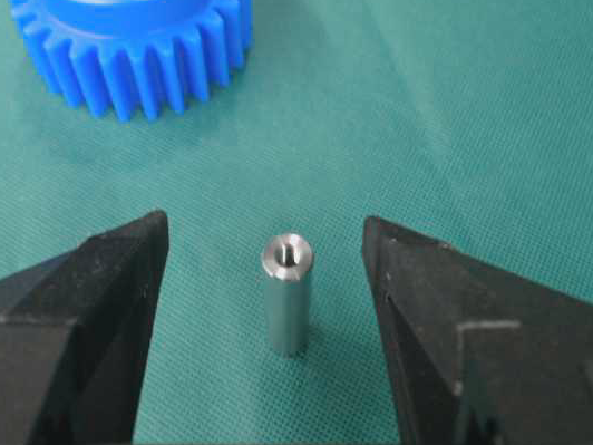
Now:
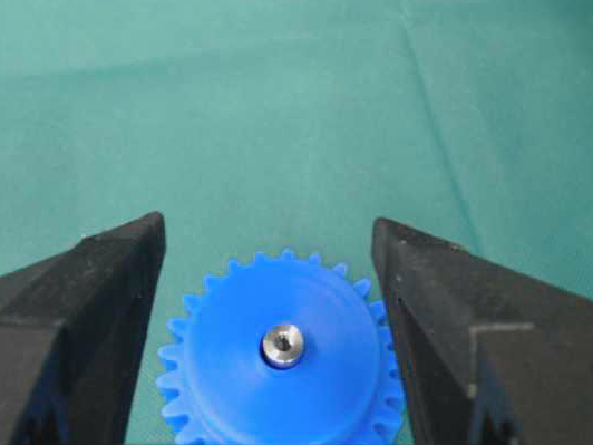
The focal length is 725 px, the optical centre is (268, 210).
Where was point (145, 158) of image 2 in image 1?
out of view
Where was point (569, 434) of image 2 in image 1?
on the gripper
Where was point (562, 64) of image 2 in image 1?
out of view
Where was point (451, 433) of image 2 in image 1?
on the gripper
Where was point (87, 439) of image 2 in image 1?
on the gripper
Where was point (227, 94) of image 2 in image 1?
out of view
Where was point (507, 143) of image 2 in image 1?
out of view
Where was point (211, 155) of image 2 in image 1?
out of view
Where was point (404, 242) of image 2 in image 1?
on the gripper
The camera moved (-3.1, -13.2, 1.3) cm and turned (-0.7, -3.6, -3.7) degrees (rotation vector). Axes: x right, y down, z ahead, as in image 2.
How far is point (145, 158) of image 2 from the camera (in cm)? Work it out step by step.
Same point in image 1: out of view, so can't triangulate
Depth ~ 30.3 cm
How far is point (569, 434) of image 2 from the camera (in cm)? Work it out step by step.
Same point in image 1: it moves with the camera, so can't triangulate
Depth ~ 7.9 cm
